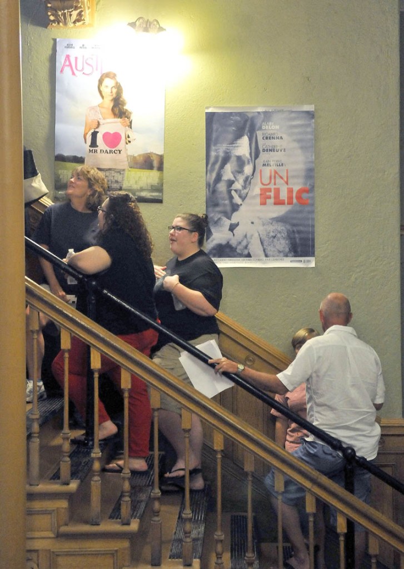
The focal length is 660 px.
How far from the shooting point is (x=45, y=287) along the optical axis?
3.79 meters

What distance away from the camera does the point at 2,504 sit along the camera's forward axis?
240 cm

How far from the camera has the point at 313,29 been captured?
165 inches

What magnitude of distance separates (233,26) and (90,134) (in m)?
1.14

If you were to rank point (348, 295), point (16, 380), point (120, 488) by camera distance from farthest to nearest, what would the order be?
point (348, 295)
point (120, 488)
point (16, 380)

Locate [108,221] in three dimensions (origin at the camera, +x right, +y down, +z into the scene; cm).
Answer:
(-47, -32, 333)

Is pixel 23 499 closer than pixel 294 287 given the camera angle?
Yes

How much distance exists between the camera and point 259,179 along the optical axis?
13.9ft

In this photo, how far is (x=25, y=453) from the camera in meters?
2.48

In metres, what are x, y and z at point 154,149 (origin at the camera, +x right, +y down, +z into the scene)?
(-0.31, -0.86, 4.24)

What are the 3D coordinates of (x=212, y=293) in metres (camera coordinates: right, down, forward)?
(0.05, 0.05, 3.49)

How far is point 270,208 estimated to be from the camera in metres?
4.22

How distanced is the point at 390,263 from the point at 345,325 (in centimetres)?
93

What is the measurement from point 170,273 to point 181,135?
3.54 ft

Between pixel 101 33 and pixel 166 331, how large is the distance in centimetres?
219

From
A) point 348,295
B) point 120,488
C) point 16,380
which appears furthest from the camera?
point 348,295

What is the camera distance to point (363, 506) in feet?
9.26

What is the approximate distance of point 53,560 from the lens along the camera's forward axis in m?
2.68

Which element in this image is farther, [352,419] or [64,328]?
[352,419]

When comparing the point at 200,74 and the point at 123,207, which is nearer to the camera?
the point at 123,207

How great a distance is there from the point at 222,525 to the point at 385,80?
2.85 m

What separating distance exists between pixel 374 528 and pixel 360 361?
80 cm

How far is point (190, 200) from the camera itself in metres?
4.23
